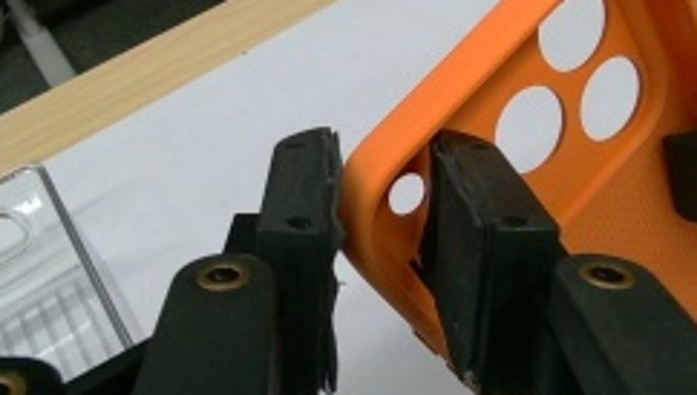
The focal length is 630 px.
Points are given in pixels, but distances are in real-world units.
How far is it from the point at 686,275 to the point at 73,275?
28.7 cm

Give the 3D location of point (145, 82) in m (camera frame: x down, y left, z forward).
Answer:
(-0.085, 0.149, 0.455)

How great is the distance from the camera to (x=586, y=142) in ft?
0.400

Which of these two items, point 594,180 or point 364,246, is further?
point 594,180

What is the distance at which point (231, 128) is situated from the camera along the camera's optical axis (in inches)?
15.16

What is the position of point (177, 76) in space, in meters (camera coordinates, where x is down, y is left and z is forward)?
(-0.089, 0.126, 0.456)

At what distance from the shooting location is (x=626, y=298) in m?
0.069

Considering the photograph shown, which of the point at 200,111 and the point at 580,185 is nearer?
the point at 580,185

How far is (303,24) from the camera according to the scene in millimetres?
444

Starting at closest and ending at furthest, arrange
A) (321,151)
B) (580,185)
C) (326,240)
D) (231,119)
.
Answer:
1. (326,240)
2. (321,151)
3. (580,185)
4. (231,119)

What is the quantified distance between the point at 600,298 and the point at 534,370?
1.9cm

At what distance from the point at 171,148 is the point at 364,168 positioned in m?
0.305

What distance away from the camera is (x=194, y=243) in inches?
13.09

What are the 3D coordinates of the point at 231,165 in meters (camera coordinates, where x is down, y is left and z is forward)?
(-0.019, 0.068, 0.365)

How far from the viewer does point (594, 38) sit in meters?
0.398

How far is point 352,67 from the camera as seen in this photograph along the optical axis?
40.8cm

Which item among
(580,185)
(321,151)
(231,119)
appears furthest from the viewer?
(231,119)

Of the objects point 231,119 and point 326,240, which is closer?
point 326,240

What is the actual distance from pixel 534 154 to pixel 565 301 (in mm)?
286

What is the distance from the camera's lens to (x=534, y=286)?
8.0cm

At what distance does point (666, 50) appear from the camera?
116 mm

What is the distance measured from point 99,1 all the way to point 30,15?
21.5cm
